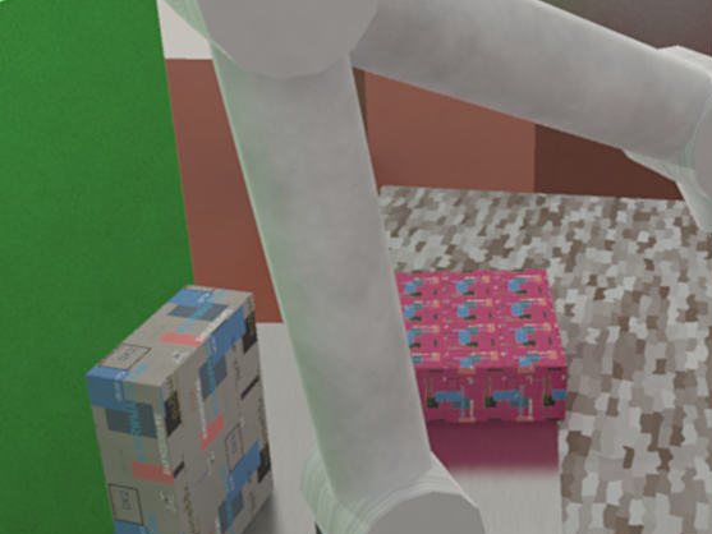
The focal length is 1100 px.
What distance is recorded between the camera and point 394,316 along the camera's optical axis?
61.8 centimetres

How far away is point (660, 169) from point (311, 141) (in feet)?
1.09

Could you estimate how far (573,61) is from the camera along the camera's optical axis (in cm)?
63.7

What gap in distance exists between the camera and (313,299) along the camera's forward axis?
0.59 m

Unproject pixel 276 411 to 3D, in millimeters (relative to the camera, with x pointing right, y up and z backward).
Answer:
(-83, -152, -1152)

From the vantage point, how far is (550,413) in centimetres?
110.3

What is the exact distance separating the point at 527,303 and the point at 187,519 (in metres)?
0.49

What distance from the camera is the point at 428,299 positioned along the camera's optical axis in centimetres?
122.5

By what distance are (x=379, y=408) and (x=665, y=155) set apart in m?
0.27

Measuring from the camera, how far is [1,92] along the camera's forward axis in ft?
4.41

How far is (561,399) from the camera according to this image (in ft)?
3.59

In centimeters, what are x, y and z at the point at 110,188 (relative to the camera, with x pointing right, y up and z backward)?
(-35.8, 11.4, -161.7)

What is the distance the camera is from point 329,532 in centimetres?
68.4

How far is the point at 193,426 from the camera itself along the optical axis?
867 millimetres

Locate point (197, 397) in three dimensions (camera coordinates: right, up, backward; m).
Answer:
(-0.125, -0.103, -0.868)
